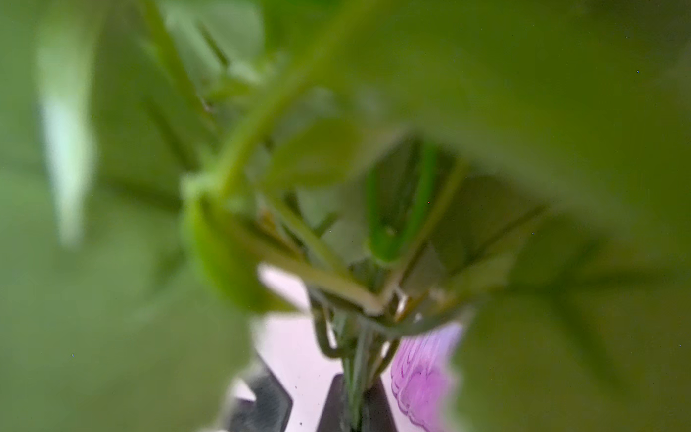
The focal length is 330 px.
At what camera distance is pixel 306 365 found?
0.44m

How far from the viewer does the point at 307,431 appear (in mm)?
374

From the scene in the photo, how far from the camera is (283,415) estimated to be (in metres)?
0.14

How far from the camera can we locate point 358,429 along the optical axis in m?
0.08

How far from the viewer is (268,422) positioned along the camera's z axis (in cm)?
13.7

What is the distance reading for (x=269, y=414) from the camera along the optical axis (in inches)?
5.42
